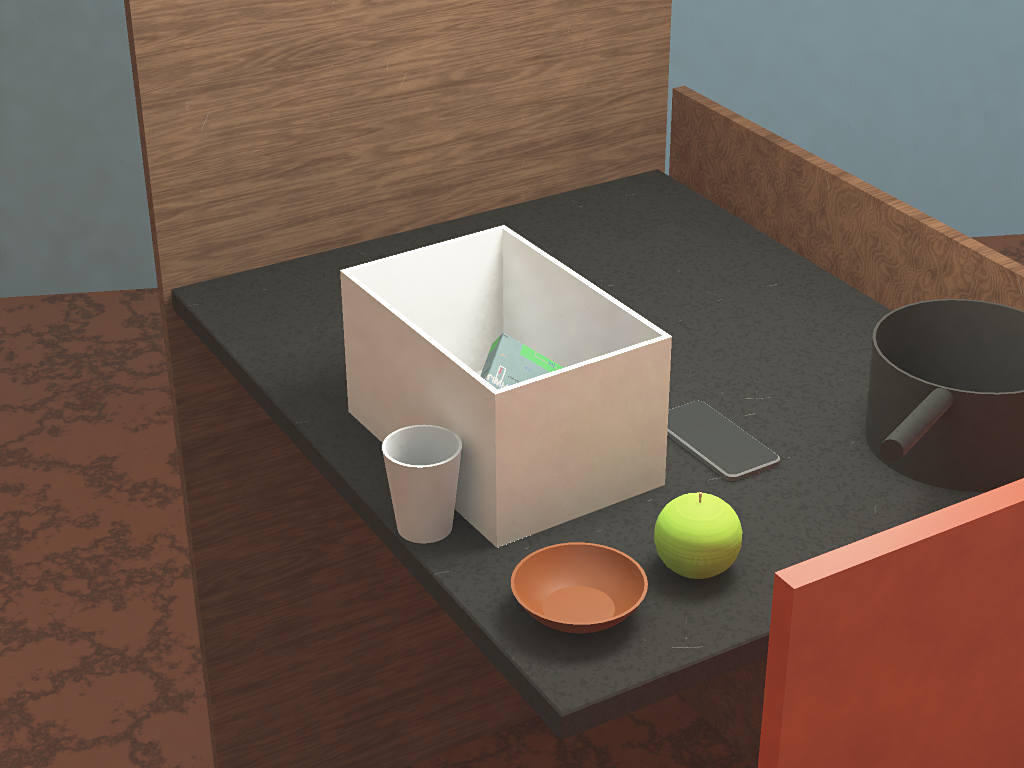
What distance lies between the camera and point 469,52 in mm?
2234

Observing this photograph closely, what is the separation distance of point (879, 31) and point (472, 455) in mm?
2692

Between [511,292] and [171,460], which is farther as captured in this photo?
[171,460]

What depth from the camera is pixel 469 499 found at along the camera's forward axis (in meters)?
1.72

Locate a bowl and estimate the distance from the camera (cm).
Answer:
[579,586], 163.2 cm

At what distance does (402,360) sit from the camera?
69.19 inches

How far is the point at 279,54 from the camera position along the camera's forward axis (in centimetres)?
210.0

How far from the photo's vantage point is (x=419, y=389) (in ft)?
5.72

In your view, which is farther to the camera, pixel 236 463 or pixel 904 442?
pixel 236 463

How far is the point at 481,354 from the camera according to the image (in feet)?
6.47

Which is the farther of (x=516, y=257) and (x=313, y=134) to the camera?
(x=313, y=134)

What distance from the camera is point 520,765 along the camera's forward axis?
108.14 inches

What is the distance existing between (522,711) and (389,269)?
3.848 feet

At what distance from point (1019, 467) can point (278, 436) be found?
99.9 centimetres

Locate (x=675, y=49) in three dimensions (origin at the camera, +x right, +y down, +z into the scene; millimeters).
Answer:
(371, -760, 4028)

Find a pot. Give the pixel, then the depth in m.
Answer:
[963,421], 1.732 m

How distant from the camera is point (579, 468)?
170.8 cm

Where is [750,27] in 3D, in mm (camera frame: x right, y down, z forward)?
(541, -809, 4025)

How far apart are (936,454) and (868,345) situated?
0.969 feet
